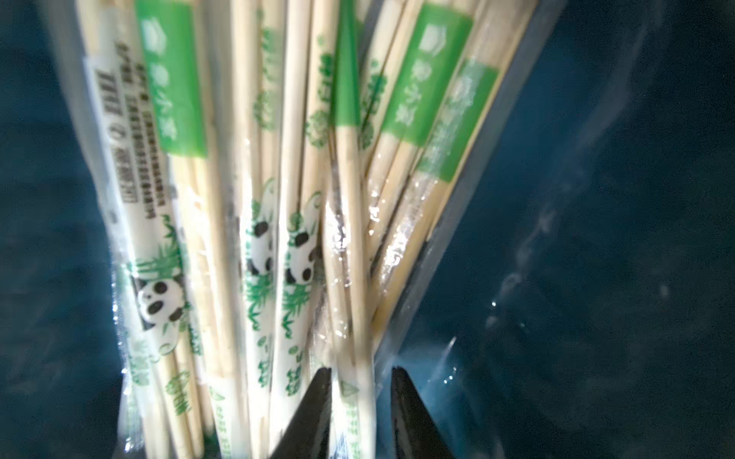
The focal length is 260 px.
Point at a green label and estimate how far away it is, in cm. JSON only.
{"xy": [442, 26], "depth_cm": 5.8}
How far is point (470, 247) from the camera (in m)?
0.08
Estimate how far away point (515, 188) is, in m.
0.07
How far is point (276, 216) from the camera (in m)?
0.07
